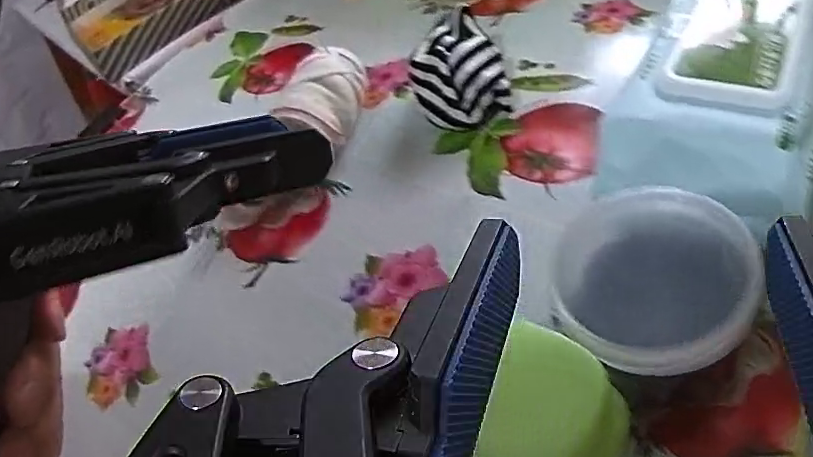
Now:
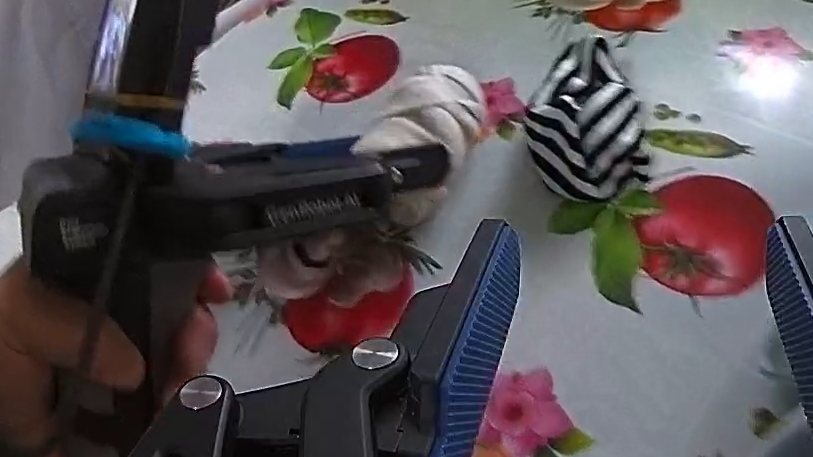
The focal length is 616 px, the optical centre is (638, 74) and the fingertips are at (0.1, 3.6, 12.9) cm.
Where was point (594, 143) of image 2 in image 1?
[462, 79]
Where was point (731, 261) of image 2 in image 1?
[576, 158]
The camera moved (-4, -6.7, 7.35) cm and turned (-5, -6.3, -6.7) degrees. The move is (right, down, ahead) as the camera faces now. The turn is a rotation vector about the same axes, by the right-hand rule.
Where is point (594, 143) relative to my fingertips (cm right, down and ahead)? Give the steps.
Match in image 1: (462, 79)
Lens distortion: small
Corrected for the turn = (462, 79) rotated by (5, 6.3, 6.7) degrees = (536, 9)
Disparity in y = 9 − 143 = -134 px
Pixels from centre = 9 − 74 = -65 px
Depth = (focal length × move down − pixels from centre × move ahead) / disparity = (616 × (-6.7) − (-65) × 7.35) / (-134) = (-4127.2 − (-477.75)) / (-134) = -3649.45 / (-134) = 27.2 cm
Right of the camera = (x − centre x) × depth / focal length = (594 − 638) × 27.2 / 616 = -1.9 cm
Down from the camera = (y − centre y) × depth / focal length = (143 − 74) × 27.2 / 616 = 3.0 cm
From the fingertips = (right, down, depth) − fingertips = (-1.9, 3.0, 27.2) − (0.1, 3.6, 12.9) = (-2.0, -0.6, 14.3) cm
Between the fingers? no
